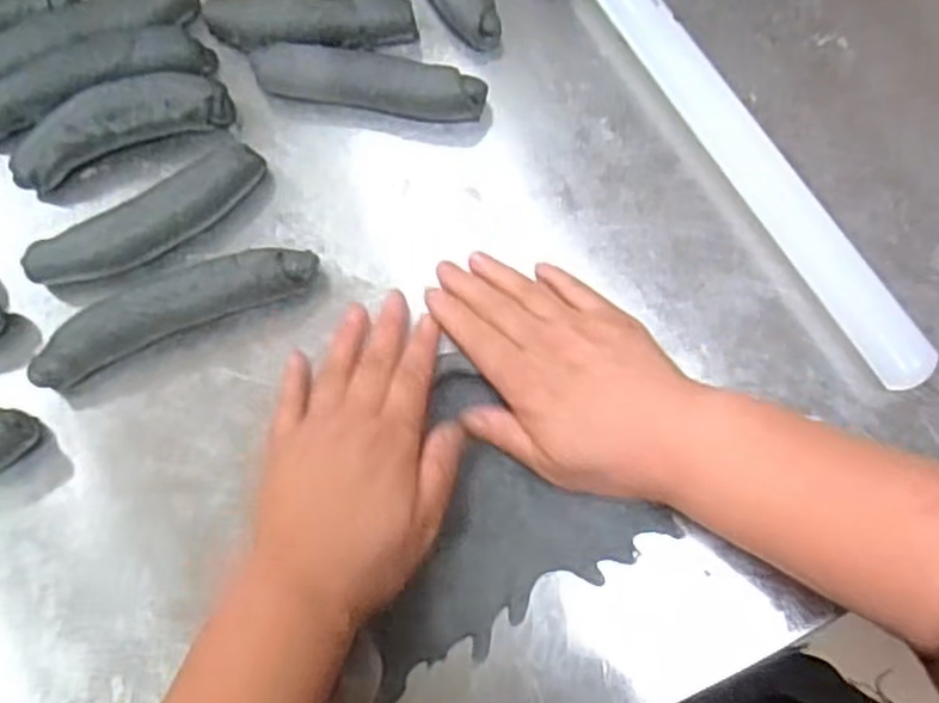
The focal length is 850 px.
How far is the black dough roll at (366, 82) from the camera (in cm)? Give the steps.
Edge pixels: (248, 60), (485, 99)
Physical span: about 13.8 cm
Span in pixels = sqrt((485 - 248)^2 + (99 - 60)^2) = 240 px
Depth = focal length * physical span / span in pixels = 850 * 13.8 / 240 = 48.9 cm
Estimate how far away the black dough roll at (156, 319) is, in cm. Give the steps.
Edge pixels: (28, 371), (312, 252)
Physical span: about 16.0 cm
Span in pixels = sqrt((312 - 28)^2 + (371 - 252)^2) = 308 px
Depth = focal length * physical span / span in pixels = 850 * 16.0 / 308 = 44.2 cm
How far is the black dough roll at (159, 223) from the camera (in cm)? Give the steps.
Edge pixels: (35, 282), (264, 159)
Physical span: about 13.9 cm
Span in pixels = sqrt((264 - 35)^2 + (282 - 159)^2) = 260 px
Depth = focal length * physical span / span in pixels = 850 * 13.9 / 260 = 45.4 cm
